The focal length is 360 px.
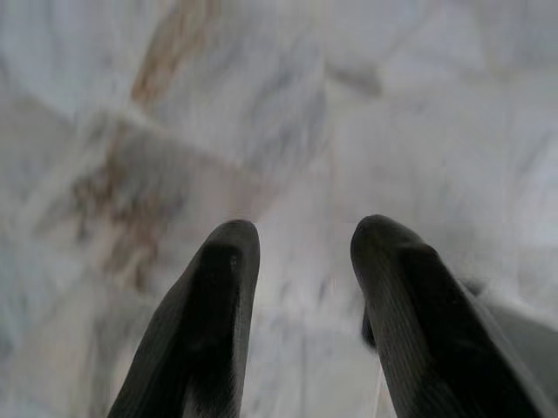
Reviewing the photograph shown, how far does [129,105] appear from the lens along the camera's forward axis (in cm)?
80.1

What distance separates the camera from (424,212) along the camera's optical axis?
2.160 ft

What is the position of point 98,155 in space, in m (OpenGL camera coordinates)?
(-0.422, 0.123, -0.814)

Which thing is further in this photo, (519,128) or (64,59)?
(64,59)

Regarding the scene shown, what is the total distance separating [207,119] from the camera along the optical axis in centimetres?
74.1

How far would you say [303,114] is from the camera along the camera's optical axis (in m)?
0.704

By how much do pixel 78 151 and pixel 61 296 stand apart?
0.341 m

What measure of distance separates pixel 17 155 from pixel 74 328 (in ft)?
1.441

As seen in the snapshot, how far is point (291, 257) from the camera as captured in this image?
692mm

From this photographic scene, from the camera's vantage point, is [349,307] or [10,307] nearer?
[349,307]

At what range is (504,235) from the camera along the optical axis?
637 millimetres

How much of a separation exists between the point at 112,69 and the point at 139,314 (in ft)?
1.849

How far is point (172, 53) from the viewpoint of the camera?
77.7 centimetres

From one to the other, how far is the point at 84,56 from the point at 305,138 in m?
0.574

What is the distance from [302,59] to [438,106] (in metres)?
0.278

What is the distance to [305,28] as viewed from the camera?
0.715 m

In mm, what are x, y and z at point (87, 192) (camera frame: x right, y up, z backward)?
(-449, 39, -816)

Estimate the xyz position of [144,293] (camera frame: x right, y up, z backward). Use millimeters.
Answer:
(-300, -186, -772)

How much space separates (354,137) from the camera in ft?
2.250

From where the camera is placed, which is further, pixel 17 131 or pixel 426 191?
pixel 17 131

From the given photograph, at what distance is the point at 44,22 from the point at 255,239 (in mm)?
1048
